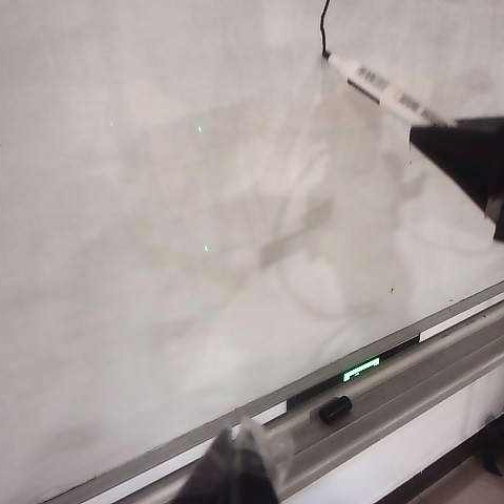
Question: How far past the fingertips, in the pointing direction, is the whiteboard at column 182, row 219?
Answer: Roughly 22.4cm.

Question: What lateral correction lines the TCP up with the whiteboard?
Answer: Should be 5.8cm to the left.

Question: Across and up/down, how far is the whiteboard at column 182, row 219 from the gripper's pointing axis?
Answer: It's 5.8cm to the left and 5.5cm down in the gripper's frame.

